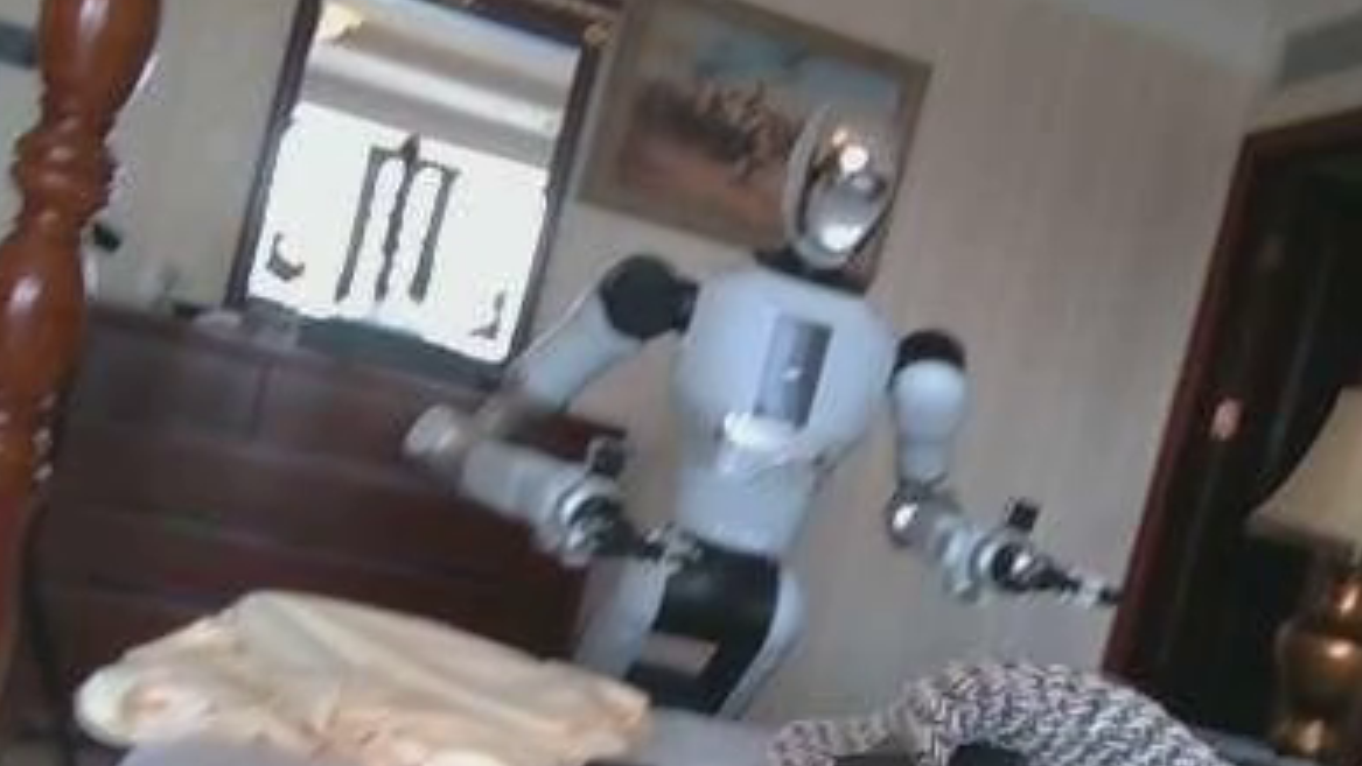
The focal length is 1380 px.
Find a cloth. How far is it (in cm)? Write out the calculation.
Location: (435, 711)
Endpoints: (131, 651), (606, 756)
Apparent span = √((606 − 131)² + (756 − 651)²) = 486 px
True span ≈ 46.4 cm
Depth = focal length × true span ÷ apparent span = 1380 × 46.4 ÷ 486 = 131.8 cm
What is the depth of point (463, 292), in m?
3.414
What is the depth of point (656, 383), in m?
3.605
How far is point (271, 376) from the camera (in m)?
2.924
